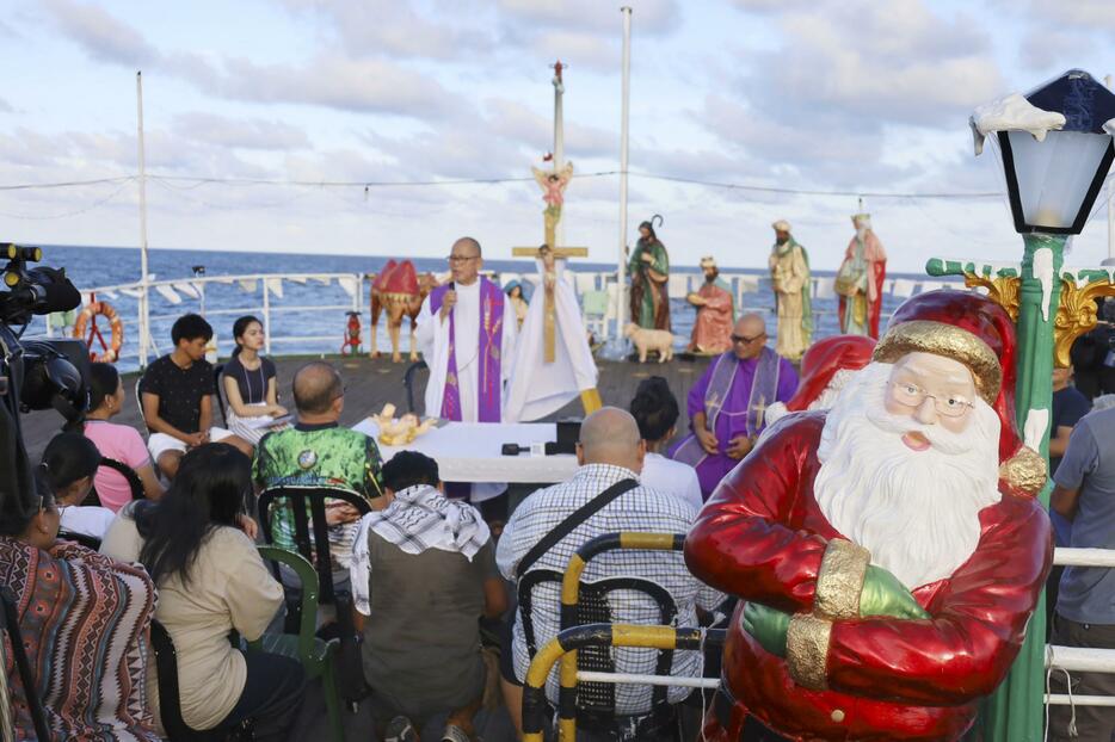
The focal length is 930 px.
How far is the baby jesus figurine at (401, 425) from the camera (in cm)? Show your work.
Edge pixels: (374, 421), (436, 421)
Actual size ≈ 34.7 cm
Size in pixels = 436 - 374 = 62 px
Distance from the camera = focal length * actual size / size in pixels = 930 * 34.7 / 62 = 520.5 cm
